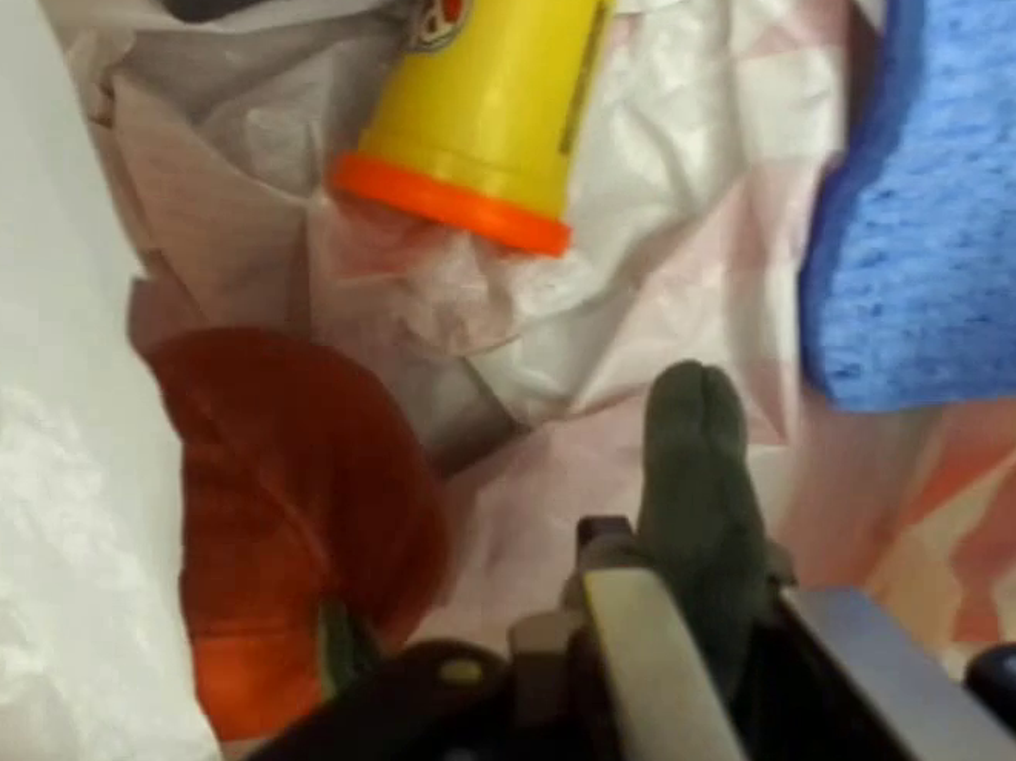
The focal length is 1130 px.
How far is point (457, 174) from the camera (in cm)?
21.8
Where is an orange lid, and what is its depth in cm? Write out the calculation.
Pixel: (377, 180)
Edge pixels: (335, 166), (567, 244)
Apparent span = √((567 - 335)² + (244 - 166)²) = 245 px
Actual span ≈ 5.0 cm
Distance from the camera = focal length × actual span / apparent span = 1130 × 5.0 / 245 = 23.1 cm
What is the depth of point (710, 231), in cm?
26.2
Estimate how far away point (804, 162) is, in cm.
24.6
